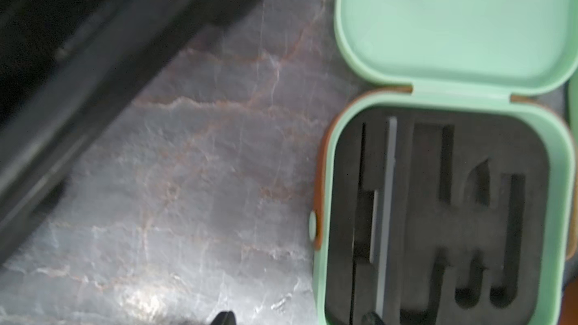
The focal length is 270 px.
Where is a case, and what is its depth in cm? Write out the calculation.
Pixel: (462, 17)
Edge pixels: (322, 139), (576, 157)
Span in the image = sqrt((576 - 322)^2 + (157 - 139)^2) = 255 px
Actual span: about 11.6 cm
Distance from the camera = focal length * actual span / span in the image = 270 * 11.6 / 255 = 12.3 cm
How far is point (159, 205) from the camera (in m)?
0.125
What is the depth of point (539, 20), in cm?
12.5
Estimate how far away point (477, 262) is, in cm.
13.1
